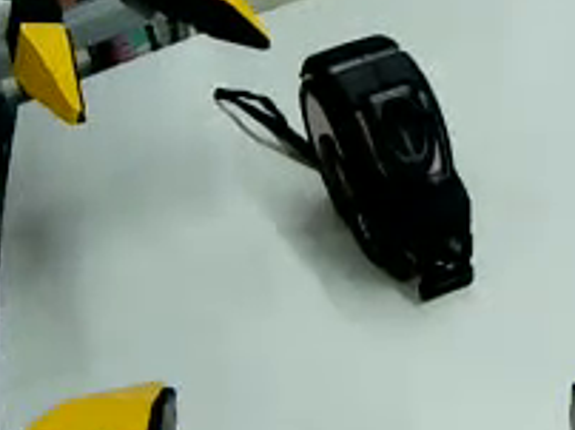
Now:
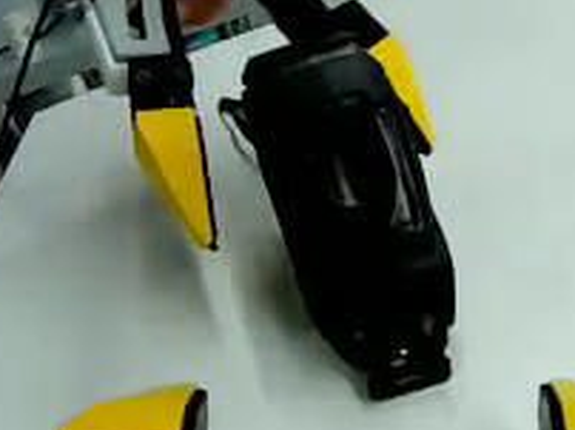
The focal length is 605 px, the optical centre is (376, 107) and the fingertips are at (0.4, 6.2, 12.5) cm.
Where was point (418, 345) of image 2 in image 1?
[450, 258]
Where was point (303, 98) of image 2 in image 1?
[355, 87]
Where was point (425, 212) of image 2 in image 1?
[450, 166]
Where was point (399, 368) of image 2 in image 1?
[439, 277]
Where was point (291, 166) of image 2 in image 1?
[353, 135]
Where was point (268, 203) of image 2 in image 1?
[312, 174]
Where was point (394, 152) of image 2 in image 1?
[436, 122]
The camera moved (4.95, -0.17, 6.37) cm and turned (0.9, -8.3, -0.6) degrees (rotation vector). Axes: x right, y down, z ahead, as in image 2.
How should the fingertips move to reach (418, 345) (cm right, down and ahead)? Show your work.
Match in image 1: (450, 258)
Lens distortion: significant, but it mostly cancels in the depth
With the camera's turn undone = (450, 258) rotated by (-0.9, 8.3, 0.6) degrees = (540, 274)
Disparity in x = 540 - 418 = 122 px
Pixels from centre = 540 - 376 = 164 px
Depth = (focal length × move right - pixels from centre × move ahead) / disparity = (605 × 4.95 - 164 × 6.37) / 122 = (2994.75 - 1044.68) / 122 = 1950.07 / 122 = 16.0 cm
Right of the camera ≈ 1.2 cm
Down from the camera ≈ 6.7 cm
Offset = (right, down, depth) - fingertips = (1.2, 6.7, 16.0) - (0.4, 6.2, 12.5) = (0.8, 0.5, 3.5) cm
Between the fingers? no
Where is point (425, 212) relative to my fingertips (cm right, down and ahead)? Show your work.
Match in image 1: (450, 166)
Lens distortion: small
With the camera's turn undone = (450, 166) rotated by (-0.9, 8.3, 0.6) degrees = (541, 179)
Disparity in x = 541 - 425 = 116 px
Pixels from centre = 541 - 376 = 165 px
Depth = (focal length × move right - pixels from centre × move ahead) / disparity = (605 × 4.95 - 165 × 6.37) / 116 = (2994.75 - 1051.05) / 116 = 1943.7 / 116 = 16.8 cm
Right of the camera = (x - centre x) × depth / focal length = (425 - 376) × 16.8 / 605 = 1.4 cm
Down from the camera = (y - centre y) × depth / focal length = (212 - 107) × 16.8 / 605 = 2.9 cm
Offset = (right, down, depth) - fingertips = (1.4, 2.9, 16.8) - (0.4, 6.2, 12.5) = (1.0, -3.3, 4.3) cm
Between the fingers? no
